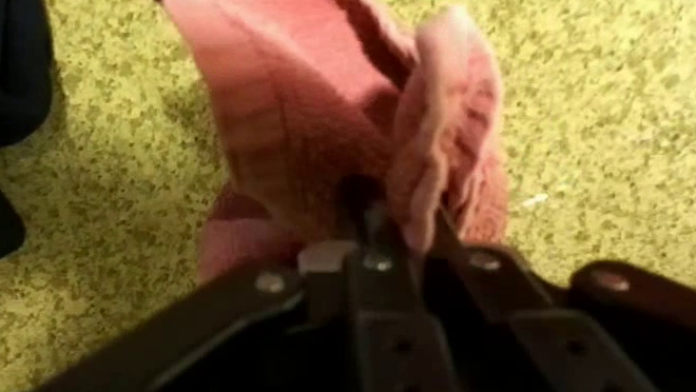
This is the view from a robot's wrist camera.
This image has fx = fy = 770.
[INFO] the spot at pixel <89, 182> z-depth: 0.44 m
[INFO] the spot at pixel <370, 91> vs the spot at pixel <205, 104> farther: the spot at pixel <205, 104>
[INFO] distance from camera to the towel at <300, 86>: 0.16 m
[INFO] distance from camera to the spot at pixel <27, 338>: 0.47 m
[INFO] the spot at pixel <640, 135> observed depth: 0.46 m
[INFO] depth of the spot at pixel <359, 45>: 0.16 m
